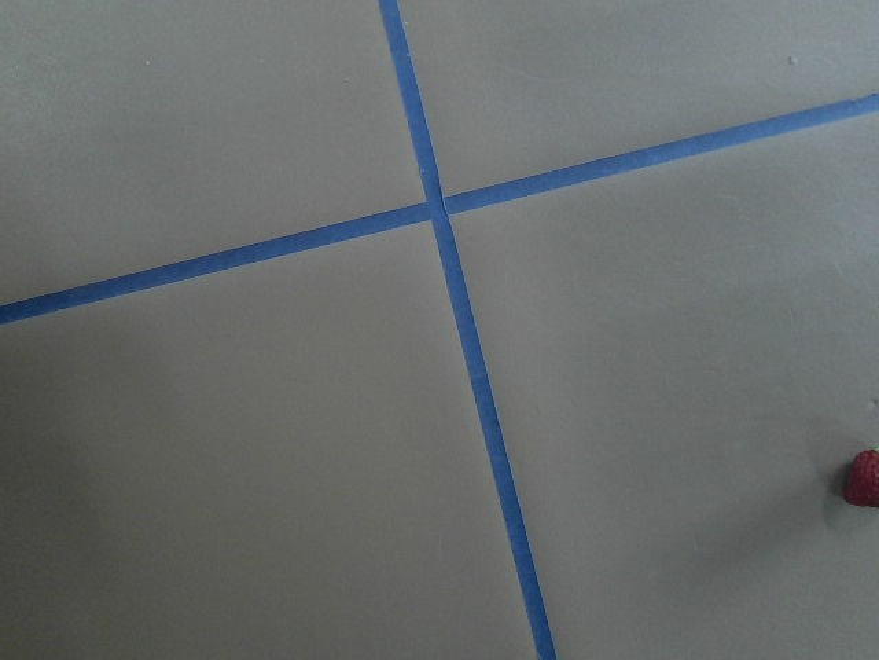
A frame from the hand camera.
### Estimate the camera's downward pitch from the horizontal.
roughly 90 deg

